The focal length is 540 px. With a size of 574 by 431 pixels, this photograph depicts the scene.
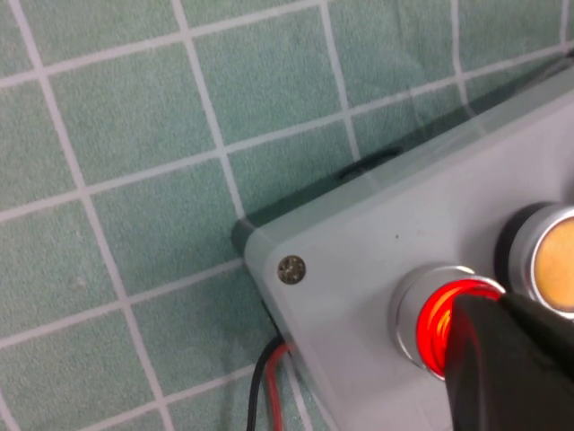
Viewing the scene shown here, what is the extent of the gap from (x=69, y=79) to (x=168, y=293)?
0.247 ft

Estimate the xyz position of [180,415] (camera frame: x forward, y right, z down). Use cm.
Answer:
(19.0, -3.5, 6.7)

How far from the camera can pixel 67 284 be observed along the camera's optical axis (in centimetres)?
17.8

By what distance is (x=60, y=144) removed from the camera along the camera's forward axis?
0.173 m

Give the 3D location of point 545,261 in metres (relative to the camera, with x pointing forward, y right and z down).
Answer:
(0.128, 0.062, 0.009)

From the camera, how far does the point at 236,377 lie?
19.3 cm

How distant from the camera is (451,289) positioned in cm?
12.1

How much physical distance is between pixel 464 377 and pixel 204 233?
0.108 metres

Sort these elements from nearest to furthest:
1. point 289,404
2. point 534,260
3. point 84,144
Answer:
point 534,260 < point 84,144 < point 289,404

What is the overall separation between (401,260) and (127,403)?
111 millimetres

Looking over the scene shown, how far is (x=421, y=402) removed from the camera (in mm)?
136

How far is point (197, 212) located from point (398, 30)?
0.094m

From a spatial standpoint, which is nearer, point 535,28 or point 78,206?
point 78,206

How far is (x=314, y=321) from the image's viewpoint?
12.8cm

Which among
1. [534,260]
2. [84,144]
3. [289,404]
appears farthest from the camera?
[289,404]

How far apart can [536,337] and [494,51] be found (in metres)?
0.135

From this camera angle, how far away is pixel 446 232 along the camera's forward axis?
131mm

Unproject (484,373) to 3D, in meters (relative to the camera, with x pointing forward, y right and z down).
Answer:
(0.084, 0.031, 0.023)

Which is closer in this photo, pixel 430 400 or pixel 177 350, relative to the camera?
pixel 430 400

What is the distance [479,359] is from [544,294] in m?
0.050

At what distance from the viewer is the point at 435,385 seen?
0.136 meters

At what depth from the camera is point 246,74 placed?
0.183 m

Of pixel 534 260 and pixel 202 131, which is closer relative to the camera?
pixel 534 260
